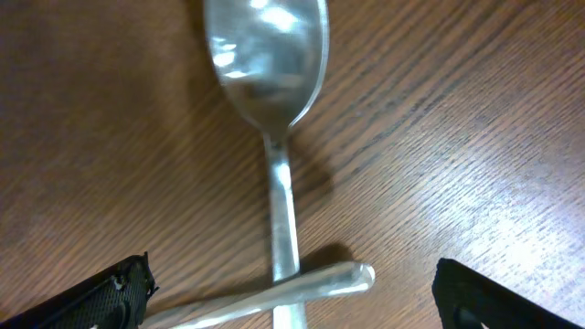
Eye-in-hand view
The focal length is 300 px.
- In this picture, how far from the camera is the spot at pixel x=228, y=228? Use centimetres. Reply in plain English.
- From the viewpoint of this photo, the spot at pixel x=228, y=228 is 13.6 cm away.
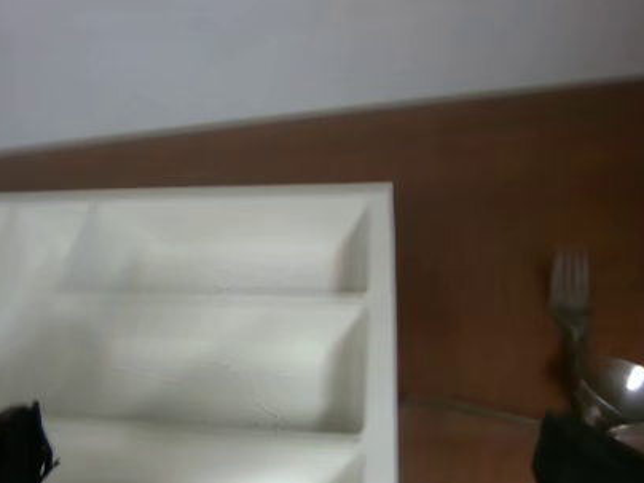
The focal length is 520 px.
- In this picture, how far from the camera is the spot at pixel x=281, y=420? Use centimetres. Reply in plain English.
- From the viewpoint of this photo, the spot at pixel x=281, y=420 is 34.0 cm away.
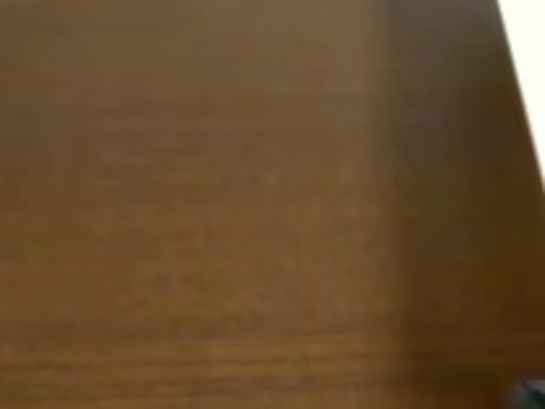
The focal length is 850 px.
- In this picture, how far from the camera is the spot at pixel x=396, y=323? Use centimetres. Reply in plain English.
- From the viewpoint of this photo, the spot at pixel x=396, y=323 is 30.2 cm away.
